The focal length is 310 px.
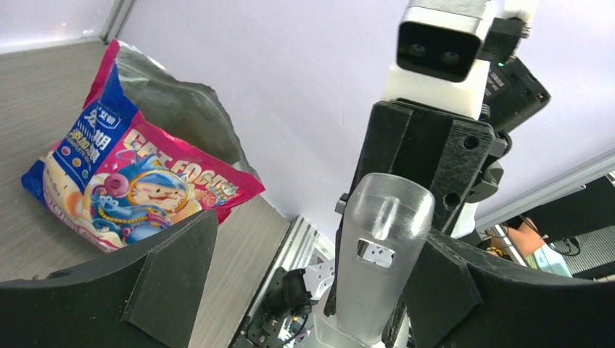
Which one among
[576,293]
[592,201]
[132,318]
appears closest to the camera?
[576,293]

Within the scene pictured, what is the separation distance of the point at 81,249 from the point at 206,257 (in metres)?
0.52

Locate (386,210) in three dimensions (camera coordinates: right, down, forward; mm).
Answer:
(23, 10, 91)

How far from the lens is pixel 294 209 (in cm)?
96.8

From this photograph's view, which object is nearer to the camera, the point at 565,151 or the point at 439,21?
the point at 439,21

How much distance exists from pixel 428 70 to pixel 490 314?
0.489 ft

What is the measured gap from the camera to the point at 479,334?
0.235ft

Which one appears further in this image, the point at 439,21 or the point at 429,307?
the point at 439,21

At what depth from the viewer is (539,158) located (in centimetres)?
71.5

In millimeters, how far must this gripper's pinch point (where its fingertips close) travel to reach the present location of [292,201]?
807

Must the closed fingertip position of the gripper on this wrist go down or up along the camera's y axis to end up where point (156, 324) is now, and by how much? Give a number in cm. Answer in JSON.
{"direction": "down", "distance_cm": 2.4}

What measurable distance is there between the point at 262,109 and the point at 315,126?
0.15 m

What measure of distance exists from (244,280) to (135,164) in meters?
0.40

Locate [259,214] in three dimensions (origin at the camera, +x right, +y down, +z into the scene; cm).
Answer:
(-13.1, 11.1, 86.5)

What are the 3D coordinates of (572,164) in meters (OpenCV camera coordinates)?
(0.600, -0.024, 0.702)

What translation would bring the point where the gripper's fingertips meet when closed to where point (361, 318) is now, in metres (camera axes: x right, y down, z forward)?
(0.024, 0.037, -0.030)

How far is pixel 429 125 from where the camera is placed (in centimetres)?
18.1

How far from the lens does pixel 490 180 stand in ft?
0.98

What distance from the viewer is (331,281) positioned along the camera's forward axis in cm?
60.4

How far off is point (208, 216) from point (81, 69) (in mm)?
799

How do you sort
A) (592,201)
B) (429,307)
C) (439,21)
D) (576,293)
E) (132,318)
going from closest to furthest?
(576,293) → (132,318) → (429,307) → (439,21) → (592,201)

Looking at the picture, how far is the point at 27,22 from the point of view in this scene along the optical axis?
2.081ft

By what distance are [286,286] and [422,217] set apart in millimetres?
600

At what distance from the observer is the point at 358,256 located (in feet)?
0.32

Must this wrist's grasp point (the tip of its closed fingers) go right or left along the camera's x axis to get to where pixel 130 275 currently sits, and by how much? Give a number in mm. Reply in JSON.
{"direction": "left", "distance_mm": 40}

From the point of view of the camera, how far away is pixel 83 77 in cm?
71.1
